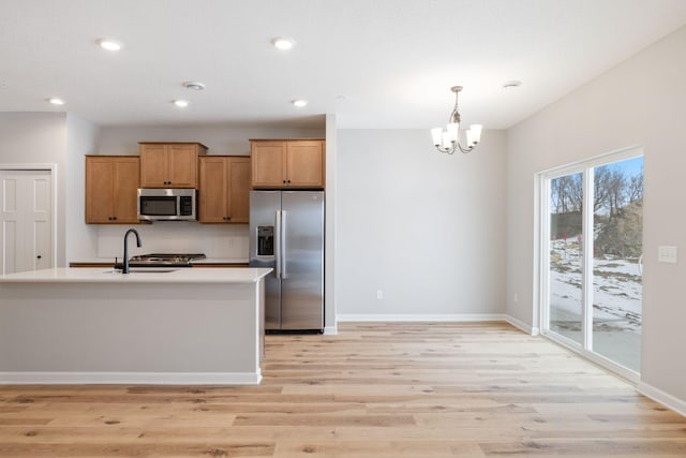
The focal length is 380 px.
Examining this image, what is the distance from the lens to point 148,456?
7.06 feet

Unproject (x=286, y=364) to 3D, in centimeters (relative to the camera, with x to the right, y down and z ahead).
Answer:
(-53, 127, 361)

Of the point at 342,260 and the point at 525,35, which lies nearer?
the point at 525,35

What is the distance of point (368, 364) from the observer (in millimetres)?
3615

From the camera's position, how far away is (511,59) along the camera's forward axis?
3.11 m

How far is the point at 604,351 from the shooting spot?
3.59 m

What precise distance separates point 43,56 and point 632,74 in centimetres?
474

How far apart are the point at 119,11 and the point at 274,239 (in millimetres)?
2718

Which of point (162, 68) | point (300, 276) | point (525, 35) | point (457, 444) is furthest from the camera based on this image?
point (300, 276)

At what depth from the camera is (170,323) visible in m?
3.12

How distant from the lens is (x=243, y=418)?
256 cm

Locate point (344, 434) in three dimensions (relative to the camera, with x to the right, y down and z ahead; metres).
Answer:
(0.01, 1.27, 2.37)

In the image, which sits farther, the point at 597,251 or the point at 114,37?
the point at 597,251

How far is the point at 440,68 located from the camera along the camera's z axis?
3.29 metres

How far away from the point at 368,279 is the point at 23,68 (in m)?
4.26

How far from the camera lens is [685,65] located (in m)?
2.59

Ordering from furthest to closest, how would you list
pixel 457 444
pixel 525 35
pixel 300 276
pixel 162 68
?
1. pixel 300 276
2. pixel 162 68
3. pixel 525 35
4. pixel 457 444

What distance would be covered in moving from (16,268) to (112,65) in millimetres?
3082

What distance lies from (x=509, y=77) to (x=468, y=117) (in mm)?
1274

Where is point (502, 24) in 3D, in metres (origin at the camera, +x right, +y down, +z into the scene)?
(1.07, -1.38, 2.58)

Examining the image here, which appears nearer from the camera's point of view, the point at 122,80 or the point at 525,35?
the point at 525,35

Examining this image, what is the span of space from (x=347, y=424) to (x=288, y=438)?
15.6 inches

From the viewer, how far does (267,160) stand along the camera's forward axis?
4730 mm
